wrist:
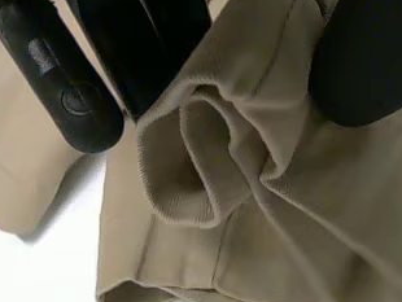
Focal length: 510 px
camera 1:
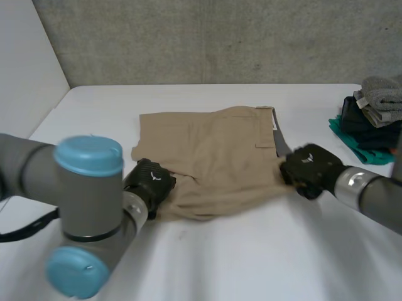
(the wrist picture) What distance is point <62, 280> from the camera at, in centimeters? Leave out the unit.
34.8
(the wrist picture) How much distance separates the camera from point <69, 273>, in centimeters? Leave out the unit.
34.6
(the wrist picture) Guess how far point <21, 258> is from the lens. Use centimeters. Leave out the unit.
38.2
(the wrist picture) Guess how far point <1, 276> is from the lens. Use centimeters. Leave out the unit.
38.6
